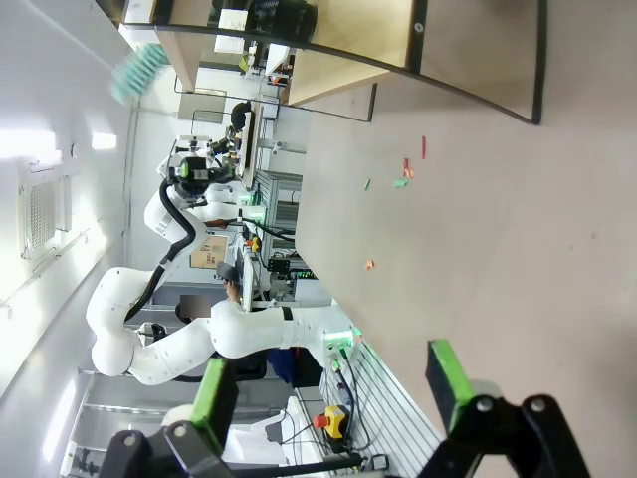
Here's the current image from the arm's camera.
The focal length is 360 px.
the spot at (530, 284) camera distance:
307 mm
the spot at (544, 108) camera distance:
279 mm
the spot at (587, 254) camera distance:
239 mm
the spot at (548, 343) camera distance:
274 mm
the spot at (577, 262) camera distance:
250 mm
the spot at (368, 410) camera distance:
815 mm
